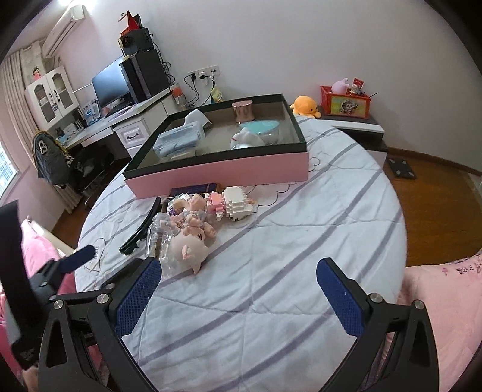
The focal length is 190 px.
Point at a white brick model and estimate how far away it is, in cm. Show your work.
Position in the image: (238, 204)
Opposite edges: (235, 186), (241, 219)
Size in the image = √((241 − 235)² + (219 − 186)²) = 34 px
Physical size ≈ 4.1 cm
Distance = focal length × physical size / size in the image = 190 × 4.1 / 34 = 22.9 cm
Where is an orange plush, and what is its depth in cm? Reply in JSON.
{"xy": [306, 105], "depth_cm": 94.5}
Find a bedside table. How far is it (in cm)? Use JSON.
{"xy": [352, 126], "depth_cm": 89.0}
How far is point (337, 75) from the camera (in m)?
0.933
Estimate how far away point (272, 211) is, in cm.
21.8
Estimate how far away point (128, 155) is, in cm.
196.2
